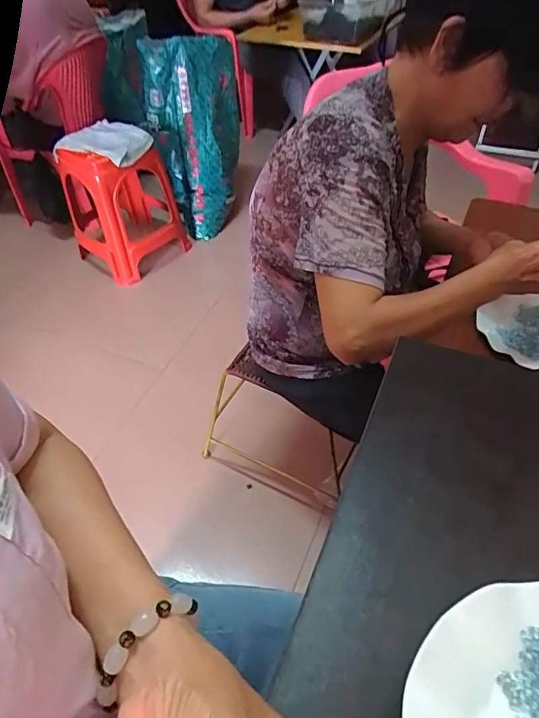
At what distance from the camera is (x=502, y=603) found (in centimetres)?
29.3

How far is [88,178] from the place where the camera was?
4.713 feet

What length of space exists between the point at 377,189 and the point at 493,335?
314 millimetres

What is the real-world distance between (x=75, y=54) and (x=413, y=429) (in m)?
1.686

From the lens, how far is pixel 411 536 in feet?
1.139

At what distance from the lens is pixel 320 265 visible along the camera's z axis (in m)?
0.606

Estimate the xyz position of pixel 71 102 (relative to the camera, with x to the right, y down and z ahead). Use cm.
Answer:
(-65.2, -84.5, 155.9)

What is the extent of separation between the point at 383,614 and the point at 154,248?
161.5 centimetres

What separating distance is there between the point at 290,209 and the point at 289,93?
5.180ft

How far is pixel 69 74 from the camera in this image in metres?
1.533

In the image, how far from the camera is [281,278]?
2.533ft

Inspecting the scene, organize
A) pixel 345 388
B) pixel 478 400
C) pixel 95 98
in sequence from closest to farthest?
pixel 478 400 < pixel 345 388 < pixel 95 98

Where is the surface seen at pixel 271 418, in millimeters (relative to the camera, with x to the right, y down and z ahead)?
(5, 171, 1359)

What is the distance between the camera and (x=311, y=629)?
0.997 ft

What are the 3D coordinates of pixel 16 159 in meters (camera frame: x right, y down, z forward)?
(-0.916, -0.721, 1.712)

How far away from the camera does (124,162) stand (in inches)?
56.19

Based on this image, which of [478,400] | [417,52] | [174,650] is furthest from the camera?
[417,52]

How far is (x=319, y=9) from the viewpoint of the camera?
1975 mm

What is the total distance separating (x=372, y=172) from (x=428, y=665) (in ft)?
1.668

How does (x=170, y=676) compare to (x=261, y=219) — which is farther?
(x=261, y=219)

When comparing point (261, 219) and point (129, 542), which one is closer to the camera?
point (129, 542)

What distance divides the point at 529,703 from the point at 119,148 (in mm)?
1552

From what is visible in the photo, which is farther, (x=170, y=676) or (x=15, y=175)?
(x=15, y=175)
